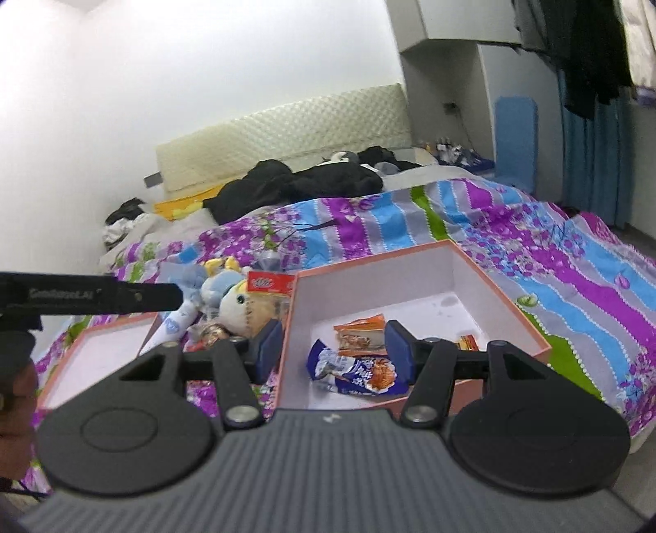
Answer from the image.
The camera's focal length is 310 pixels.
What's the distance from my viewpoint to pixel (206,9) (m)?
1.57
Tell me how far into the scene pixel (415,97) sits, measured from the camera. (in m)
1.94
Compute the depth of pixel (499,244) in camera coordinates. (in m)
0.68
